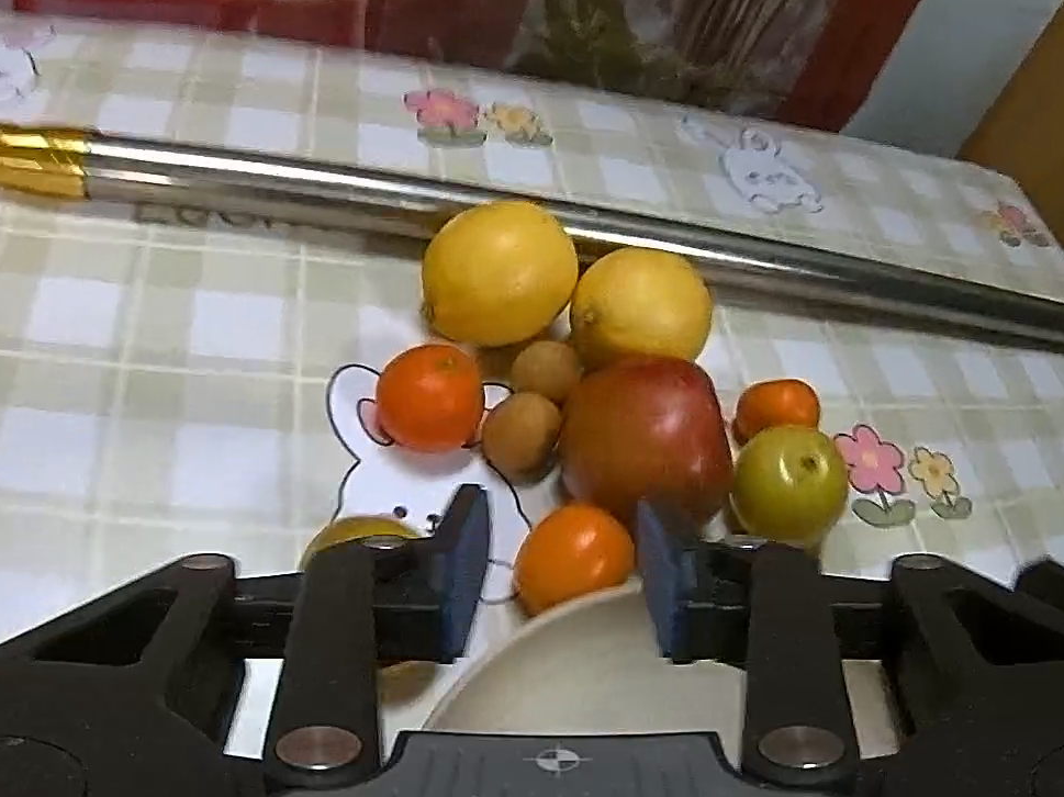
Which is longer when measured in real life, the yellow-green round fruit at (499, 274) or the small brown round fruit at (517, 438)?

yellow-green round fruit

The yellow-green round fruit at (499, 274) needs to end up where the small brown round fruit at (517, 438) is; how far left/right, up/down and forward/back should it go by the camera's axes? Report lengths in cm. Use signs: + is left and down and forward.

-0.8, +5.7, -1.7

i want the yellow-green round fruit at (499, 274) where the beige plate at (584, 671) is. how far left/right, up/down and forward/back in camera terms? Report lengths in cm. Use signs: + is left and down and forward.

-3.0, +12.6, -6.0

